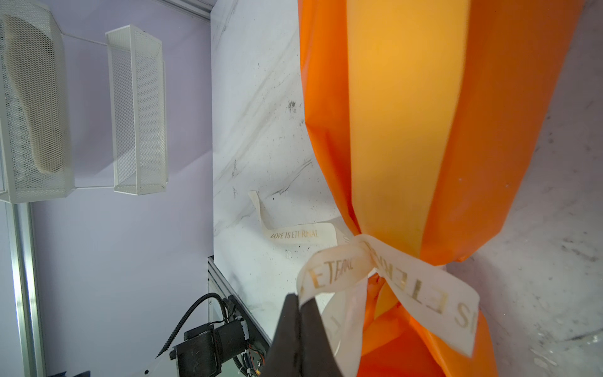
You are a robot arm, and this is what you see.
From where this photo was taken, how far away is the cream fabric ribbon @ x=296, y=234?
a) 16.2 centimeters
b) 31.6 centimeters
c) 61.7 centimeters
b)
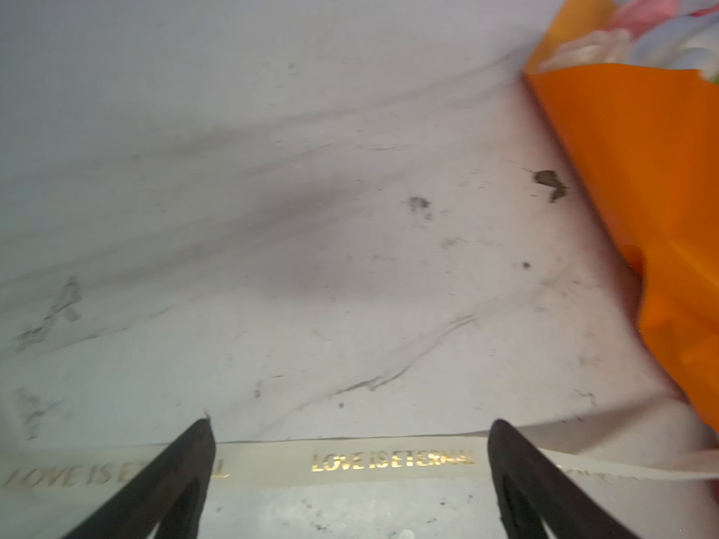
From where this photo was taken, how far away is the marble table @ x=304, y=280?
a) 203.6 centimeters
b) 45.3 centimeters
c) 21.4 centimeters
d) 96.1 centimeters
c)
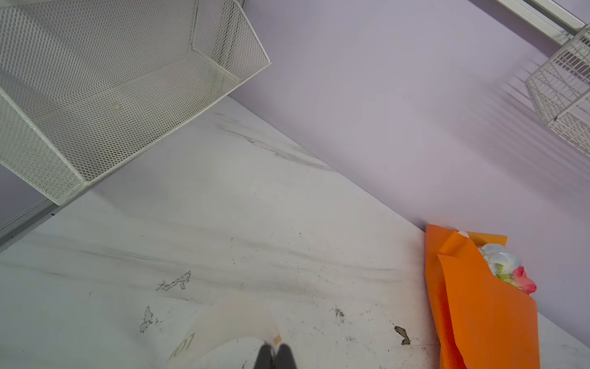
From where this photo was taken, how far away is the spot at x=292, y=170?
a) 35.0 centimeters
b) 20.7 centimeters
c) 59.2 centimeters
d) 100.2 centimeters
c)
